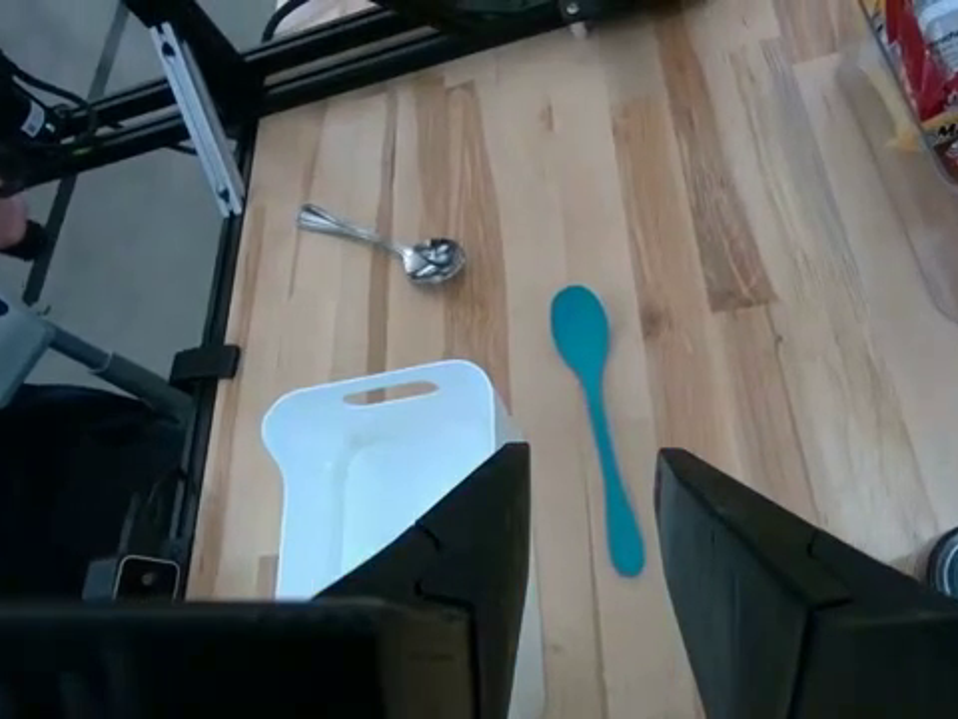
the teal spoon near <581, 326> distance along gripper axis: 11.7 inches.
